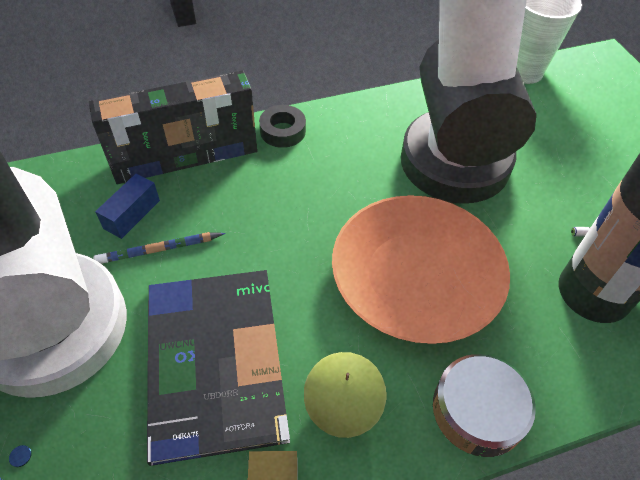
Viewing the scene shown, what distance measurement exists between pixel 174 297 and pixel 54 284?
158 mm

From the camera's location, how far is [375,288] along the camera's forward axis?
1.981 ft

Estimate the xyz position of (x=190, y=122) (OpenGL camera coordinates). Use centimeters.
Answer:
(-14.6, 13.3, -65.1)

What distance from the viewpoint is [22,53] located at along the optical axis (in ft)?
7.558

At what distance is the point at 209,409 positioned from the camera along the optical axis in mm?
517

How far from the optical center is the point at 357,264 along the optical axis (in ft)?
2.017

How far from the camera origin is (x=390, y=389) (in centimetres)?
54.3

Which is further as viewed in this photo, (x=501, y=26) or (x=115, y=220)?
(x=115, y=220)

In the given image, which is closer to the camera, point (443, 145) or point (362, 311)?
point (362, 311)

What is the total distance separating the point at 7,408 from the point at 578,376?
53.4 centimetres

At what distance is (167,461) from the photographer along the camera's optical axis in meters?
0.499

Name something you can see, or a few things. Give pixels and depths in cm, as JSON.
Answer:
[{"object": "box", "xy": [176, 126], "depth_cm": 64.9}, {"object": "block", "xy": [128, 206], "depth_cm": 62.8}]

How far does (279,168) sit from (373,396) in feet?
1.083

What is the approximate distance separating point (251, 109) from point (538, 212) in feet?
1.165

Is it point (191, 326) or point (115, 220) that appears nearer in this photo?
point (191, 326)

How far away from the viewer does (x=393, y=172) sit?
708mm

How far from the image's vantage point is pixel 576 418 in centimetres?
53.0

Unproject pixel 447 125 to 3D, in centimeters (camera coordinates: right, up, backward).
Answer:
(13.0, 11.7, -59.0)
